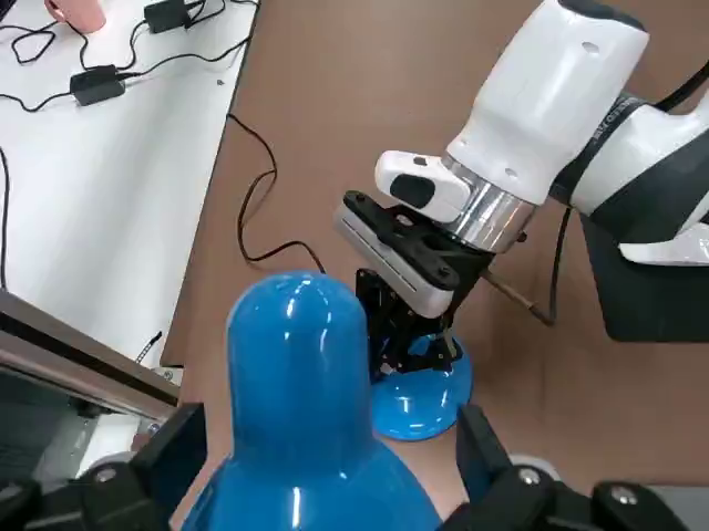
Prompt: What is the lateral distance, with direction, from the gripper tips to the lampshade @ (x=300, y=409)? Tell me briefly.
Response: Looks like 0.9 cm left.

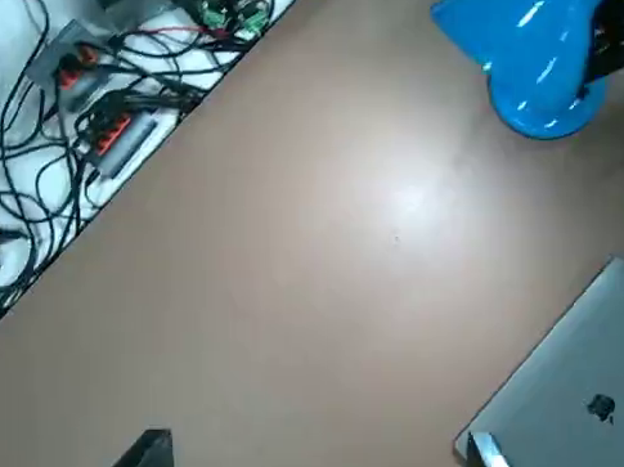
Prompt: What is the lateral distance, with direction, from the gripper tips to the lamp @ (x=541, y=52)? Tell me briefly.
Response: Looks like 12.1 cm right.

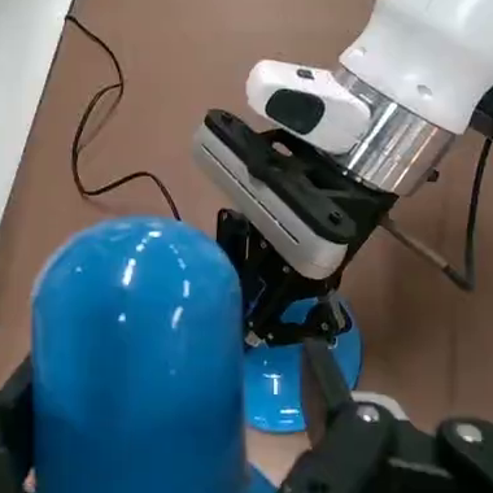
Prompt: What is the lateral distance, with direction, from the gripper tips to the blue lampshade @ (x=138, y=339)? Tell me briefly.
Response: Looks like 0.7 cm left.

